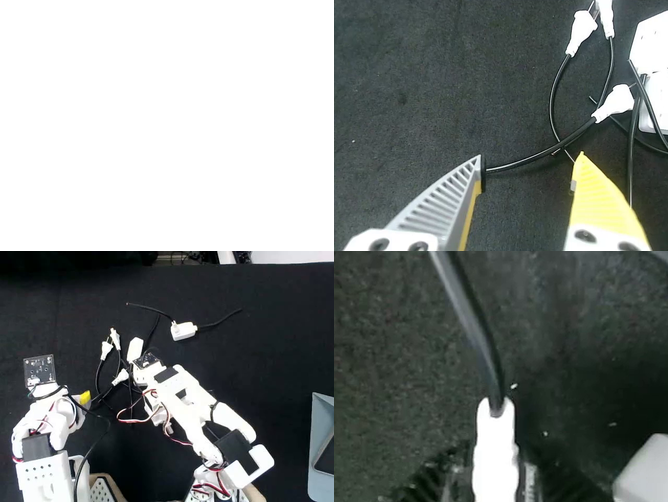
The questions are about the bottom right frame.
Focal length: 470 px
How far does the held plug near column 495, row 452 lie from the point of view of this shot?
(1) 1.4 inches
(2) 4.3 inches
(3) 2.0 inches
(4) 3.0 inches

2

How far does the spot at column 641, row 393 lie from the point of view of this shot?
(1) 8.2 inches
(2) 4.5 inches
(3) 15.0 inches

2

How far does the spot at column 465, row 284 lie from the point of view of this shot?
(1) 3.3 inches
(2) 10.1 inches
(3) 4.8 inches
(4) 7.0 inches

1

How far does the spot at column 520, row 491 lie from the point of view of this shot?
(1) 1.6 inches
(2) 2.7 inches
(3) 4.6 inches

3

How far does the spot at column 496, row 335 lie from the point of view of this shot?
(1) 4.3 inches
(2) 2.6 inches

1

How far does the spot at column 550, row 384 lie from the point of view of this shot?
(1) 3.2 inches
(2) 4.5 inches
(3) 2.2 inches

2

